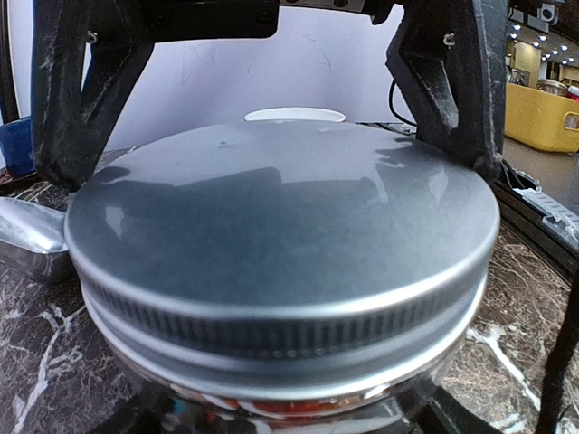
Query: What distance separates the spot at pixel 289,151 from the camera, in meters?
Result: The spot at pixel 289,151 appears at a camera distance of 0.077 m.
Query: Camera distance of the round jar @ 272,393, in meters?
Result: In this image, the depth of the round jar @ 272,393 is roughly 0.042 m.
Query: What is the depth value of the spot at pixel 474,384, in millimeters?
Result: From where the picture was taken, the spot at pixel 474,384 is about 108 mm away.
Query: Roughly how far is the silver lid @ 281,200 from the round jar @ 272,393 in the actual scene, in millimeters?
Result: The silver lid @ 281,200 and the round jar @ 272,393 sit about 33 mm from each other.
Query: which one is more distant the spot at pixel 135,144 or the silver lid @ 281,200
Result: As for the spot at pixel 135,144 and the silver lid @ 281,200, the farther away is the spot at pixel 135,144.
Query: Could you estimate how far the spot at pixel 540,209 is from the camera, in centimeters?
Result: The spot at pixel 540,209 is at a depth of 24.9 cm.
